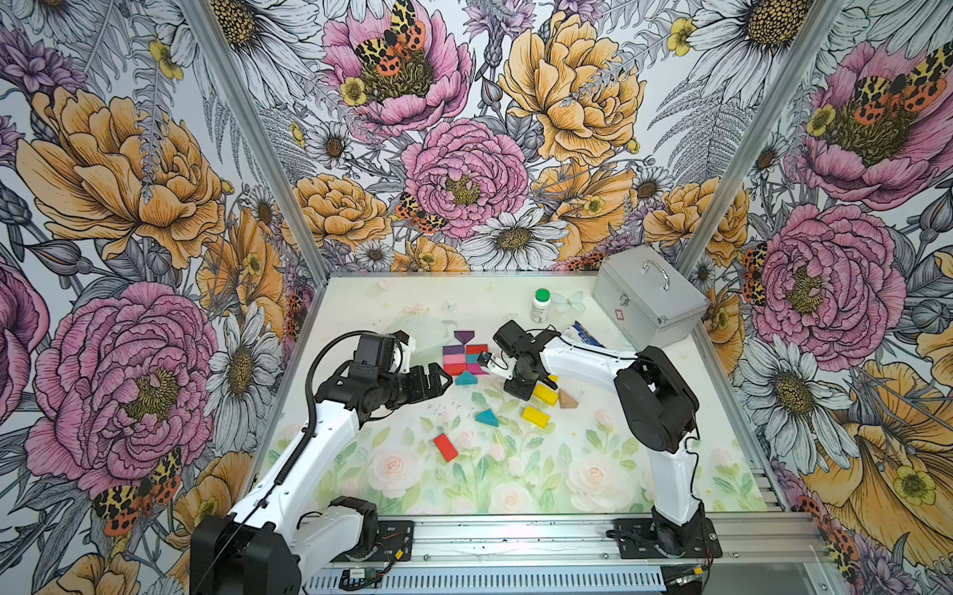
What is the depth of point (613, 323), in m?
1.112
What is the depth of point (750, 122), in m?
0.905
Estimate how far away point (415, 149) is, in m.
0.953
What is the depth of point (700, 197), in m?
1.065
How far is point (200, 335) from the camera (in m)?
0.743
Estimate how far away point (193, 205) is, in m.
0.727
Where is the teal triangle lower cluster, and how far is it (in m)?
(465, 378), 0.974 m
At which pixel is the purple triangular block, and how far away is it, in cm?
(463, 336), 105.9 cm
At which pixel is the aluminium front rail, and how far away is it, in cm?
(451, 542), 76.6 cm
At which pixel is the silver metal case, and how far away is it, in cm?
(646, 293), 99.3 cm
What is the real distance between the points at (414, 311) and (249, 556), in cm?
80.1
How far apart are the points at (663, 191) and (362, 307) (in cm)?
93.9
